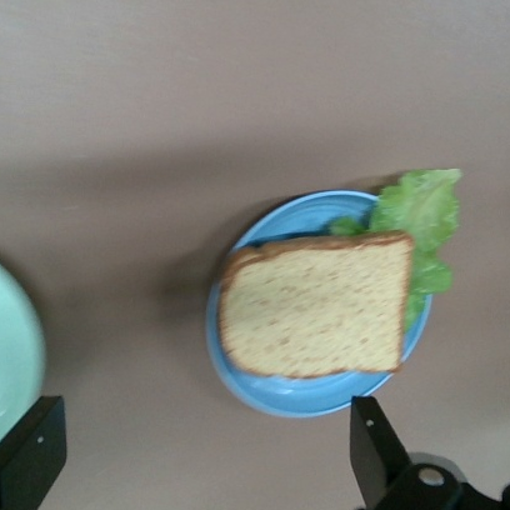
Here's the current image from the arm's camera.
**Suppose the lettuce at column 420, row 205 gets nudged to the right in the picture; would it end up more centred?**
no

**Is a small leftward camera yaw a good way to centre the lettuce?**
no

